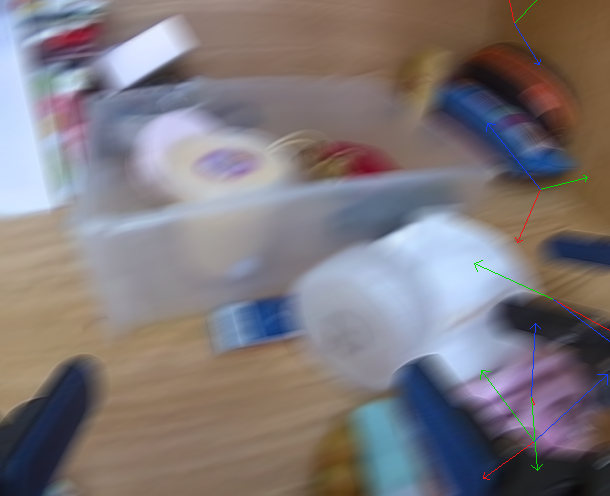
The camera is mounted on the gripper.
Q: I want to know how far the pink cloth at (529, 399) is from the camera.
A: 16.1 centimeters or so.
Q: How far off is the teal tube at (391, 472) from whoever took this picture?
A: I'd say 13.3 centimeters.
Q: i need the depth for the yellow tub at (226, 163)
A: It's 18.8 centimeters away.
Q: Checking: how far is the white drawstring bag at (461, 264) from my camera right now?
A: Approximately 19.1 centimeters.
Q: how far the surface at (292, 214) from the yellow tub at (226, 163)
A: About 4.8 centimeters apart.
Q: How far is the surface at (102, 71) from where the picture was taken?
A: Estimated at 24.3 centimeters.
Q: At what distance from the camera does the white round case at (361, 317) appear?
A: The depth is 14.9 centimeters.
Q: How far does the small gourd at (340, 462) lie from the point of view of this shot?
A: Roughly 13.4 centimeters from the viewpoint.
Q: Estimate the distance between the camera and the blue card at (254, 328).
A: It's roughly 18.7 centimeters from the lens.
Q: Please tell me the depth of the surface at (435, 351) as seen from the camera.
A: I'd estimate 17.3 centimeters.
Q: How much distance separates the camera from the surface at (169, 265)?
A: It's about 15.8 centimeters away.
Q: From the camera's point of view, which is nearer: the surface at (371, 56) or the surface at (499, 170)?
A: I'd say the surface at (499, 170).
